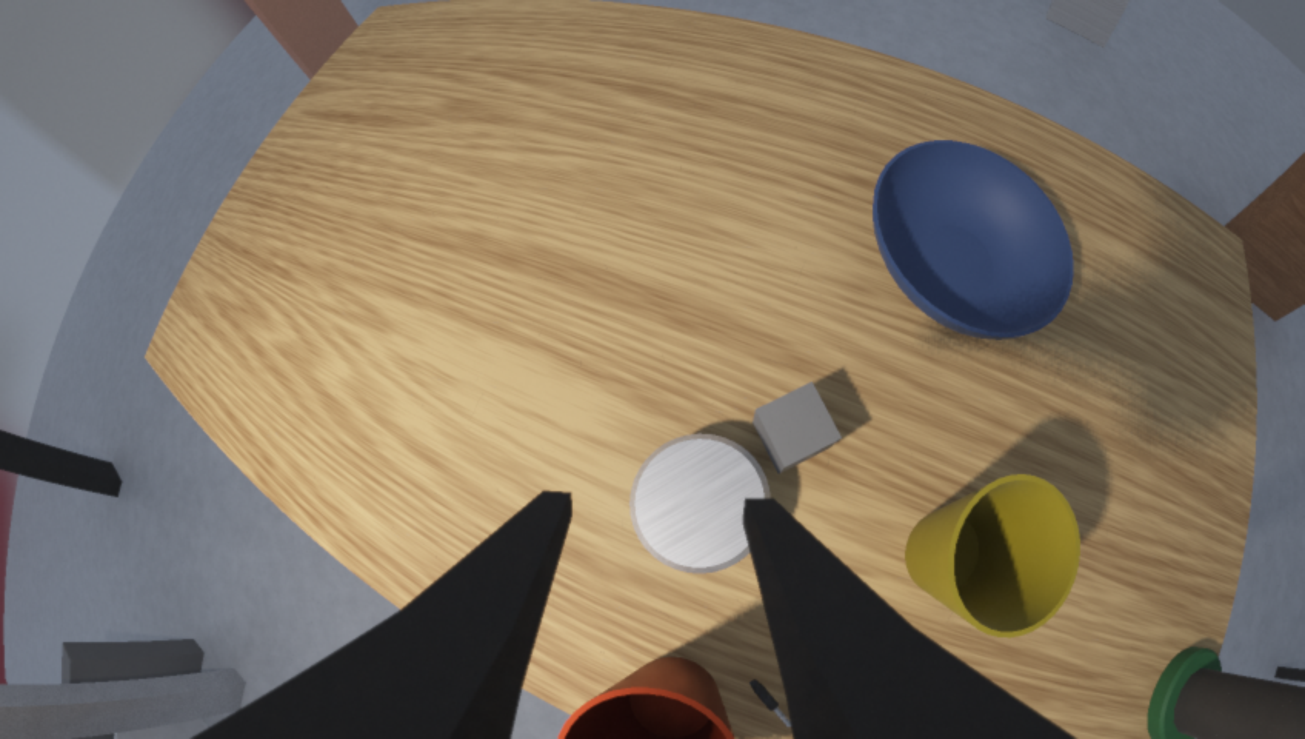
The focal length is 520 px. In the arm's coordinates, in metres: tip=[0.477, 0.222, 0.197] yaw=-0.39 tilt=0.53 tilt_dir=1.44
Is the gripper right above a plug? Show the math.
Plug: pixel (768, 701)
Spot straight below the gripper: (698, 519)
Offset right in the image ≈ 0.048 m
Offset up in the image ≈ -0.121 m
Image right, in the arm's axes = (cos(yaw), sin(yaw)) = (cos(-0.39), sin(-0.39)) = (0.925, -0.380)
Image up, in the arm's axes = (-sin(yaw), cos(yaw)) = (0.380, 0.925)
Move = offset right · image right + offset up · image up = 0.048 · (0.925, -0.380) + (-0.121) · (0.380, 0.925) = (-0.002, -0.130) m
New position = tip + move = (0.477, 0.222) + (-0.002, -0.130) = (0.475, 0.092) m
Length of the move = √((-0.002)² + (-0.130)²) = 0.130 m
Lined up (within 0.02 m)? 0.130 ≥ 0.02, so no
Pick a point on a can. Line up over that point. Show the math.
Can: pixel (696, 502)
Spot straight below the gripper: (698, 519)
Offset right in the image ≈ -0.002 m
Offset up in the image ≈ 0.010 m
Image right, in the arm's axes = (cos(yaw), sin(yaw)) = (cos(-0.39), sin(-0.39)) = (0.925, -0.380)
Image up, in the arm's axes = (-sin(yaw), cos(yaw)) = (0.380, 0.925)
Move = offset right · image right + offset up · image up = -0.002 · (0.925, -0.380) + 0.010 · (0.380, 0.925) = (0.002, 0.010) m
New position = tip + move = (0.477, 0.222) + (0.002, 0.010) = (0.479, 0.232) m
Length of the move = √(0.002² + 0.010²) = 0.010 m
Already lined up (within 0.02 m)? 0.010 < 0.02, so yes
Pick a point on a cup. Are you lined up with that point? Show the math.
Cup: pixel (654, 708)
Spot straight below the gripper: (698, 519)
Offset right in the image ≈ -0.026 m
Offset up in the image ≈ -0.131 m
Image right, in the arm's axes = (cos(yaw), sin(yaw)) = (cos(-0.39), sin(-0.39)) = (0.925, -0.380)
Image up, in the arm's axes = (-sin(yaw), cos(yaw)) = (0.380, 0.925)
Move = offset right · image right + offset up · image up = -0.026 · (0.925, -0.380) + (-0.131) · (0.380, 0.925) = (-0.074, -0.111) m
New position = tip + move = (0.477, 0.222) + (-0.074, -0.111) = (0.403, 0.111) m
Length of the move = √((-0.074)² + (-0.111)²) = 0.133 m
Lined up (within 0.02 m)? 0.133 ≥ 0.02, so no
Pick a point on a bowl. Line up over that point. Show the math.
Bowl: pixel (971, 240)
Spot straight below the gripper: (698, 519)
Offset right in the image ≈ 0.218 m
Offset up in the image ≈ 0.208 m
Image right, in the arm's axes = (cos(yaw), sin(yaw)) = (cos(-0.39), sin(-0.39)) = (0.925, -0.380)
Image up, in the arm's axes = (-sin(yaw), cos(yaw)) = (0.380, 0.925)
Move = offset right · image right + offset up · image up = 0.218 · (0.925, -0.380) + 0.208 · (0.380, 0.925) = (0.281, 0.110) m
New position = tip + move = (0.477, 0.222) + (0.281, 0.110) = (0.758, 0.332) m
Length of the move = √(0.281² + 0.110²) = 0.302 m
Already lined up (within 0.02 m)? 0.302 ≥ 0.02, so no
